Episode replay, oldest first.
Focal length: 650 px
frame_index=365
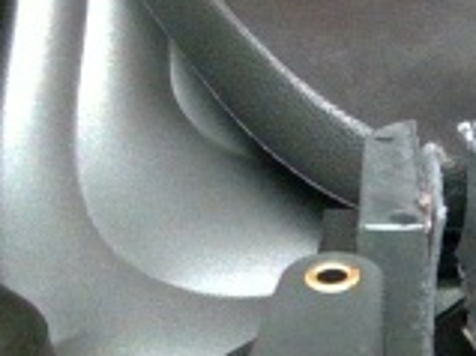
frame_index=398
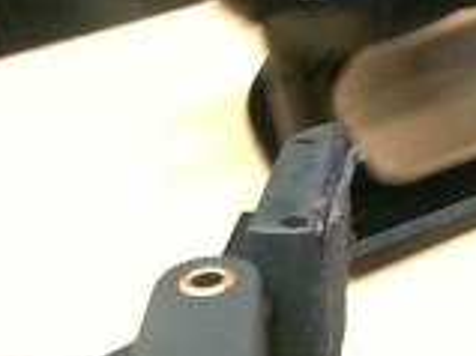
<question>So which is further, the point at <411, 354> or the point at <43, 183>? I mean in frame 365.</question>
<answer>The more distant is the point at <43, 183>.</answer>
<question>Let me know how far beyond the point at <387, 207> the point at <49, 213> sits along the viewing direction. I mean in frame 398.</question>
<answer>9 cm.</answer>
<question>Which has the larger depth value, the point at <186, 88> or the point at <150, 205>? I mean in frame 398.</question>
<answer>It would be the point at <186, 88>.</answer>
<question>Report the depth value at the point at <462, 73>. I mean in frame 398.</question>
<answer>33 cm, roughly.</answer>
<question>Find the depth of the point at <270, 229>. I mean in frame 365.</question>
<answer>Approximately 13 cm.</answer>
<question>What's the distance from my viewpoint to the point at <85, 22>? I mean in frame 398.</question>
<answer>Estimated at 179 cm.</answer>
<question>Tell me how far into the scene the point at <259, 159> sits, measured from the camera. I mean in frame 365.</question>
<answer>That's 14 cm.</answer>
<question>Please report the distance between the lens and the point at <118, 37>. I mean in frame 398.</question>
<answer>I'd estimate 51 cm.</answer>
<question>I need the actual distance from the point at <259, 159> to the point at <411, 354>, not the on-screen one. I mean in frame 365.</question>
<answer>Approximately 7 cm.</answer>
